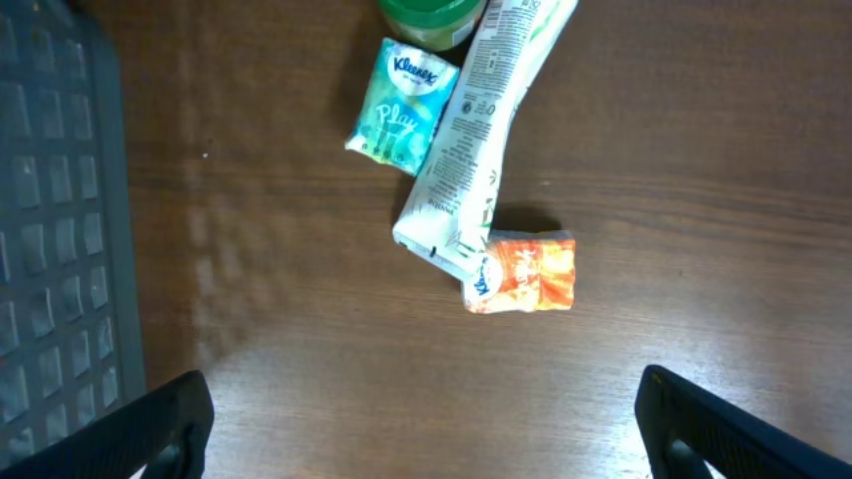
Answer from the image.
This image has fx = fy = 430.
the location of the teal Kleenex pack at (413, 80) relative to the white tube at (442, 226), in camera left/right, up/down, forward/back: 1 inch to the left, 4 inches up and 0 inches back
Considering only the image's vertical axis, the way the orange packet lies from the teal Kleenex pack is down.
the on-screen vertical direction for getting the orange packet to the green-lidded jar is up
